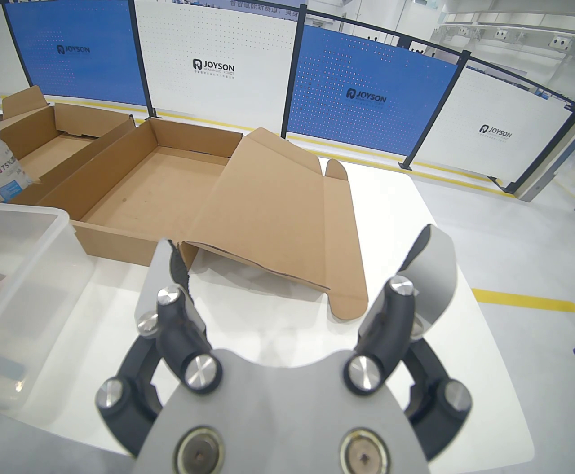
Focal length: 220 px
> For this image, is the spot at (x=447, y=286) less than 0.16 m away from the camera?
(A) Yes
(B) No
(A) Yes
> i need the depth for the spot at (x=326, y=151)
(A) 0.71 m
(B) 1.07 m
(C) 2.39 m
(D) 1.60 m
(C) 2.39 m
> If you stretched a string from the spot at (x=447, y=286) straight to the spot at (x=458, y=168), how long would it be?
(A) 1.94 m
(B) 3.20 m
(B) 3.20 m
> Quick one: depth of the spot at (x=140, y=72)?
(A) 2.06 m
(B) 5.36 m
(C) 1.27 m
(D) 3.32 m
(A) 2.06 m
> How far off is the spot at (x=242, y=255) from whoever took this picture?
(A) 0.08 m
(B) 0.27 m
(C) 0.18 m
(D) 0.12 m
(B) 0.27 m
